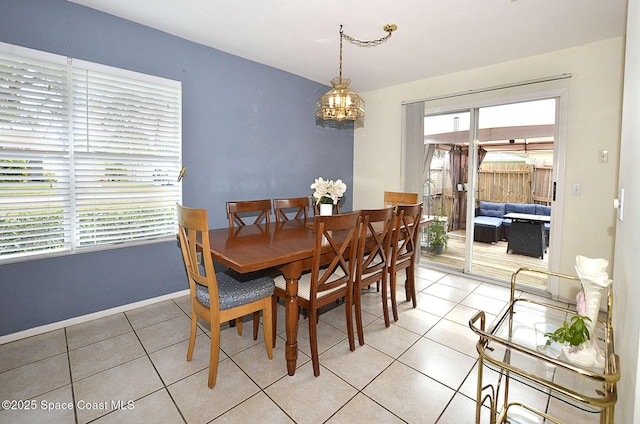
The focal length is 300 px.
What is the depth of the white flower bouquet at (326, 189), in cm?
266.6
